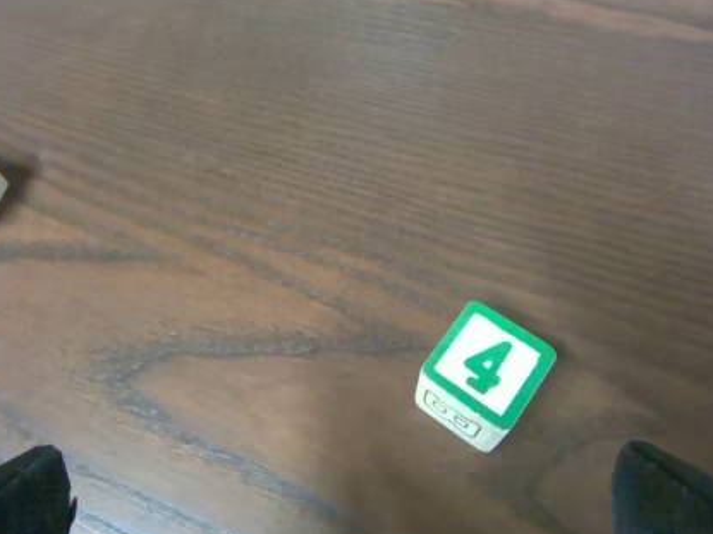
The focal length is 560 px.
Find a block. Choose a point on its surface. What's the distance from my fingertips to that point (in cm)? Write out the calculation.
Where the fingertips would meet: pixel (330, 488), depth ~ 9.5 cm
Block: pixel (487, 364), depth ~ 16.0 cm
Forward = object depth - fingertip depth = 16.0 - 9.5 = 6.5 cm
Right of the fingertips ~ 4.5 cm
Down from the fingertips ~ -1.2 cm
Distance = sqrt(forward**2 + right**2 + down**2) = sqrt(6.5**2 + 4.5**2 + (-1.2)**2) = 8.0 cm
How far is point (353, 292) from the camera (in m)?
0.207
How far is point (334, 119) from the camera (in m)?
0.247
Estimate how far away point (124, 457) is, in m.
0.185
